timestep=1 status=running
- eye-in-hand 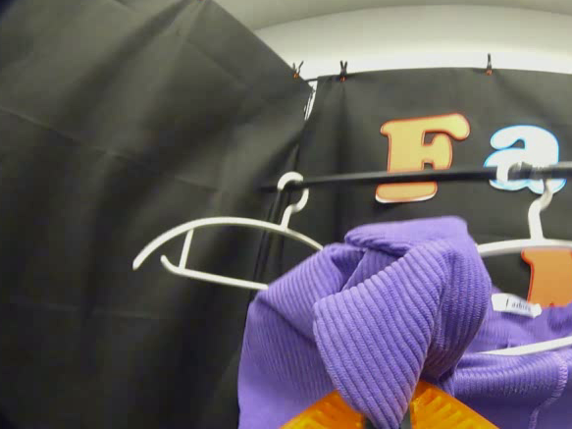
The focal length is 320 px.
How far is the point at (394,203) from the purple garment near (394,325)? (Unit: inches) 30.7 inches
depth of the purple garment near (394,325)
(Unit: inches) 3.8 inches
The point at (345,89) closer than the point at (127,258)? nope
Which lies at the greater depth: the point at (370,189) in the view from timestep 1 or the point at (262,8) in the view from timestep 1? the point at (262,8) in the view from timestep 1
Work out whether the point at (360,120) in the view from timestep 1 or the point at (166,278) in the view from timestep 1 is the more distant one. the point at (360,120) in the view from timestep 1
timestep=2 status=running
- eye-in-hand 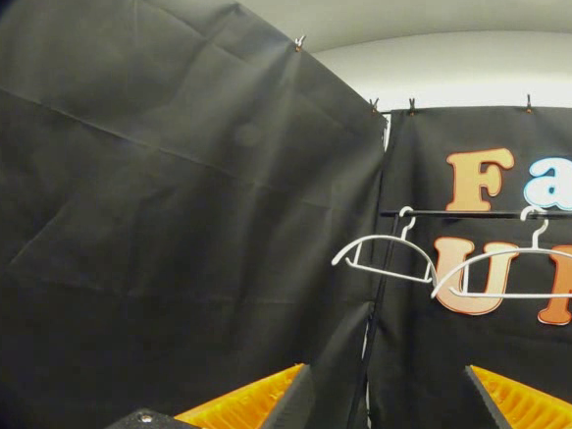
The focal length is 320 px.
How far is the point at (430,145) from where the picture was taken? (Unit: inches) 48.8 inches
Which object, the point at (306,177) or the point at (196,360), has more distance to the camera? the point at (306,177)
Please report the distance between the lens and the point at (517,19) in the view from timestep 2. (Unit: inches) 61.1 inches
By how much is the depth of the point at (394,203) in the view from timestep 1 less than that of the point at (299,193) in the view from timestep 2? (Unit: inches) 9.2 inches
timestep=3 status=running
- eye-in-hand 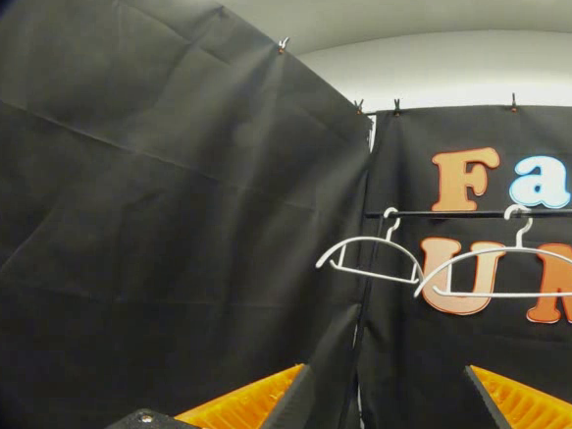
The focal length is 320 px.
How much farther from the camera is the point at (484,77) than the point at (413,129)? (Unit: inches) 18.4 inches
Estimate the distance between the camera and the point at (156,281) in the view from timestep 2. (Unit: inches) 26.6 inches
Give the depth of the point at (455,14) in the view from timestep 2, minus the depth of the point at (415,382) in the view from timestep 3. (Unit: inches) 32.4 inches
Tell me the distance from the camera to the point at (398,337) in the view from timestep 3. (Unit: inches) 42.6 inches
